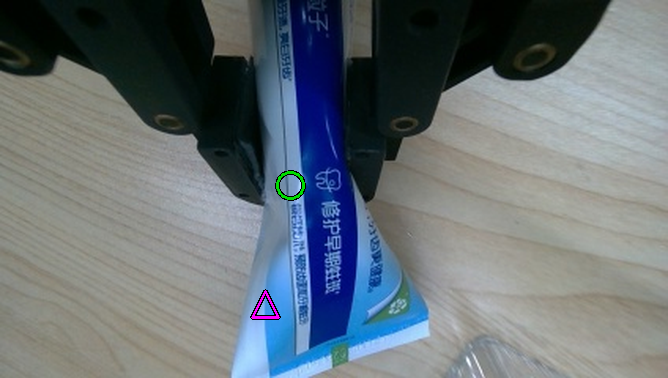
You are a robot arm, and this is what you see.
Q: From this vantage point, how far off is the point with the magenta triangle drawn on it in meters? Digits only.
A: 0.080
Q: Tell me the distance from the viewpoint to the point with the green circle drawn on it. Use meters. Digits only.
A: 0.077
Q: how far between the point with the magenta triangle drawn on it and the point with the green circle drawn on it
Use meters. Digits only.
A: 0.029
